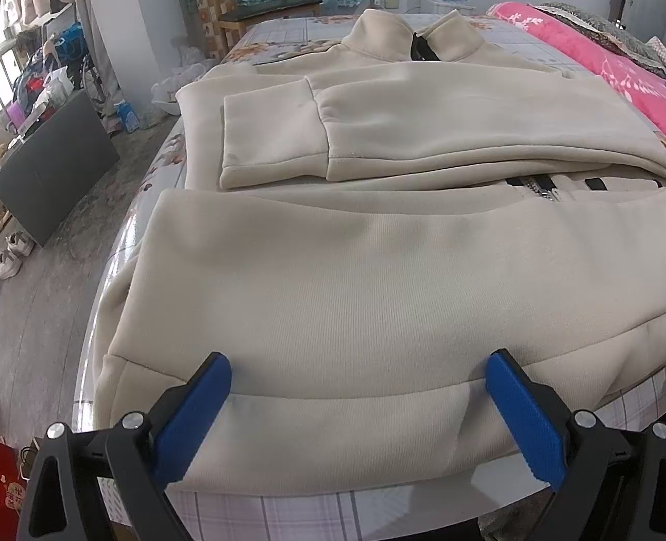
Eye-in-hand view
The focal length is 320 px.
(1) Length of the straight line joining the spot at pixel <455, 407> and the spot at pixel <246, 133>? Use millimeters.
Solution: 199
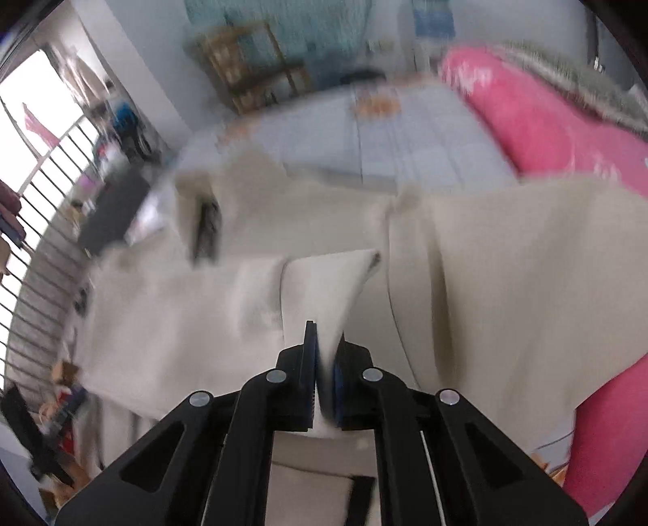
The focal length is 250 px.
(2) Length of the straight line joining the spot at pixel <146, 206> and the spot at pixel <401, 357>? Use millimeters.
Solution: 501
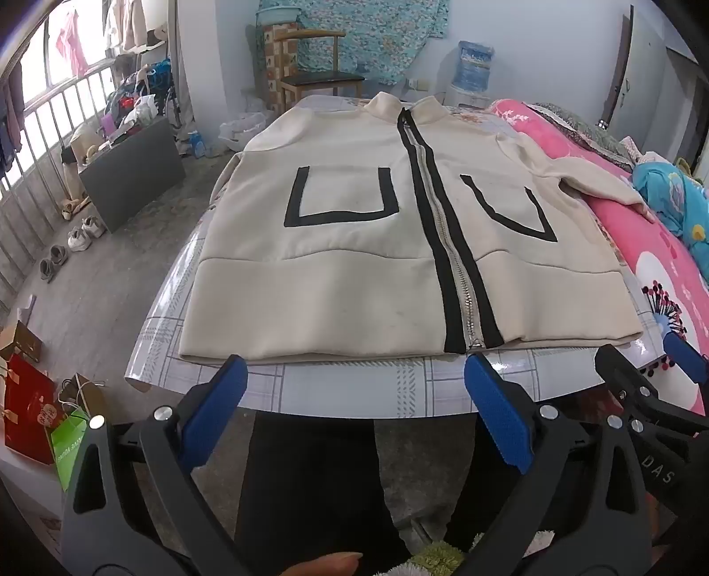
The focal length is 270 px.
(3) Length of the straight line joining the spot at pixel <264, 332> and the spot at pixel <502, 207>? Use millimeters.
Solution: 313
